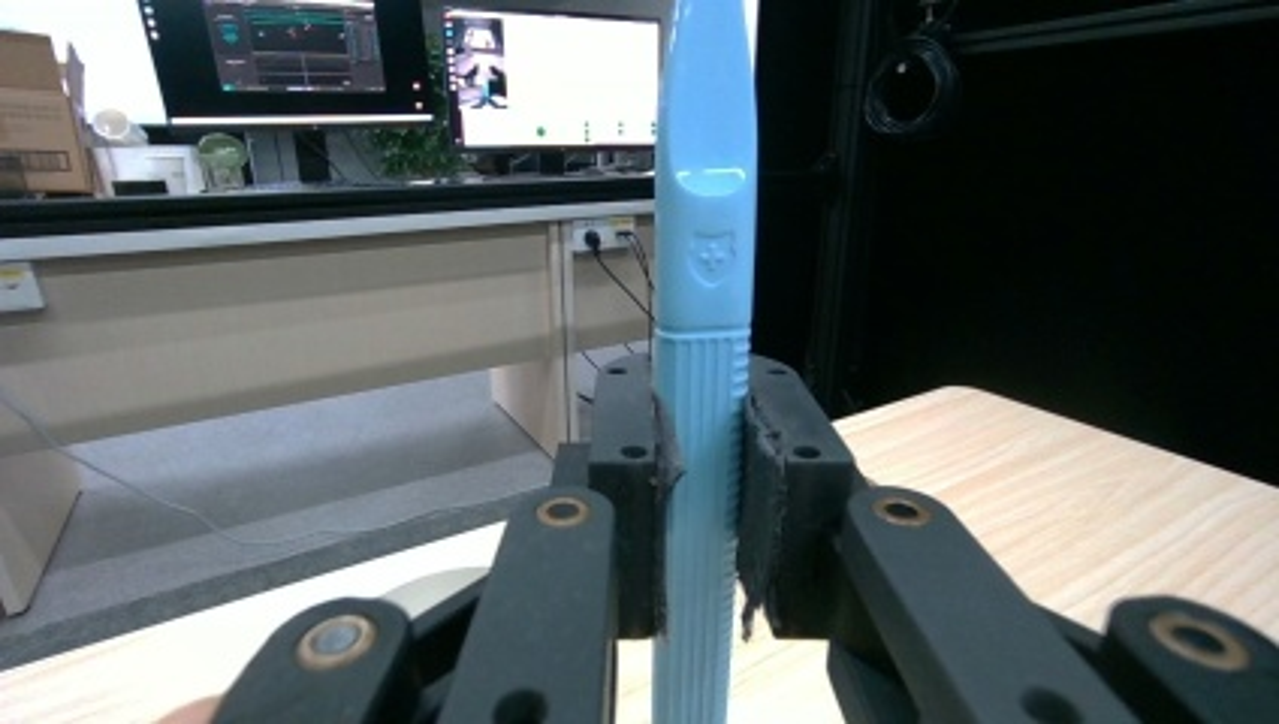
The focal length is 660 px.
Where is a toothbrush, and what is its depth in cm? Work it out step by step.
Pixel: (701, 303)
Edges: (652, 361), (746, 362)
Size in the image = sqrt((746 - 652)^2 + (362 - 361)^2) = 94 px
Actual size: about 1.3 cm
Depth = focal length * actual size / size in the image = 660 * 1.3 / 94 = 9.1 cm
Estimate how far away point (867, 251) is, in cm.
139.8
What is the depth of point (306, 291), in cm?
138.1
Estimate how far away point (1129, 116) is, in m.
0.979
